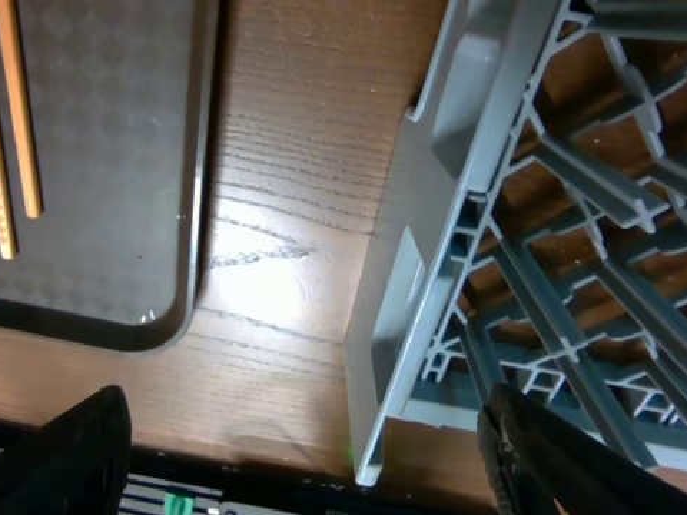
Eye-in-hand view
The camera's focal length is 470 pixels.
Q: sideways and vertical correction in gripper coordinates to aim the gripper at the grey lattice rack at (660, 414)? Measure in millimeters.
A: 214 mm right, then 128 mm down
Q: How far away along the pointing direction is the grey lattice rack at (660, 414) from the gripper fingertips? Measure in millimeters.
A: 139 mm
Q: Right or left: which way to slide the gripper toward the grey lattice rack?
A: right
